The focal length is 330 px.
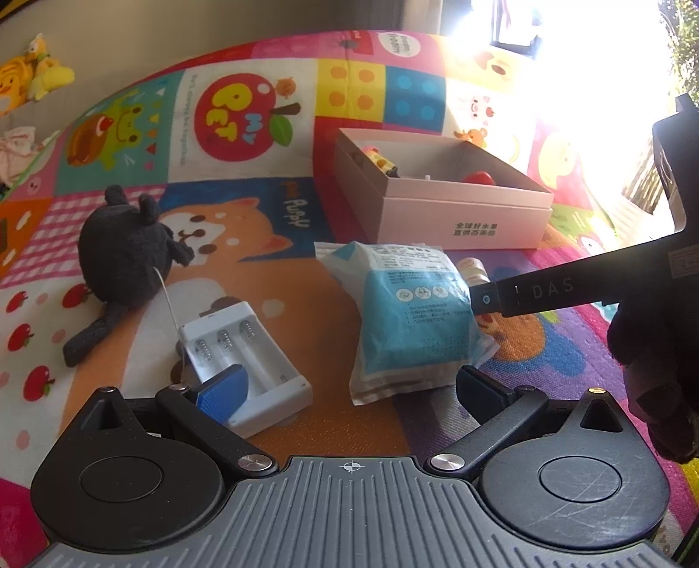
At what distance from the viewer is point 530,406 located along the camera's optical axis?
81 millimetres

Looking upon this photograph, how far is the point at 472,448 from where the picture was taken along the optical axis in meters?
0.07

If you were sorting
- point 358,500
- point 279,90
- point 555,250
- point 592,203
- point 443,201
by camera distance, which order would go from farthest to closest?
point 592,203 → point 279,90 → point 555,250 → point 443,201 → point 358,500

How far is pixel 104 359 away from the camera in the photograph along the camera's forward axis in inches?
6.46

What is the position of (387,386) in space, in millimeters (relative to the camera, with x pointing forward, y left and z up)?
(154, -18, -47)

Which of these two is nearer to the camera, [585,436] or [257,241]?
[585,436]

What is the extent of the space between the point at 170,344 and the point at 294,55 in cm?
42.7

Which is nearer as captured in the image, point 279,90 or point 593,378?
point 593,378

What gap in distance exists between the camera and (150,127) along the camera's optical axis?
1.151ft

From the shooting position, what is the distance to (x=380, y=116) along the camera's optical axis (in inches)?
16.86

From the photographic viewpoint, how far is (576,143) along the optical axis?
524mm

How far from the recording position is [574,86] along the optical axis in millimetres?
489

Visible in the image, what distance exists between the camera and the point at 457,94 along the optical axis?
0.44 m

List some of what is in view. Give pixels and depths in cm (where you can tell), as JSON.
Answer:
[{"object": "black plush", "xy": [122, 253], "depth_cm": 17.0}, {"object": "blue-white mask pack", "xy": [410, 318], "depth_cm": 16.2}, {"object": "white battery charger", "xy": [245, 362]}]

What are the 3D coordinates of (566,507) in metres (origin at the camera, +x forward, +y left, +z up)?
(0.039, -0.040, -0.040)

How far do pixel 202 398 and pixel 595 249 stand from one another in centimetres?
63.5

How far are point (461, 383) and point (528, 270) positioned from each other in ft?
0.73

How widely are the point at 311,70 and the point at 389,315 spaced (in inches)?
15.77
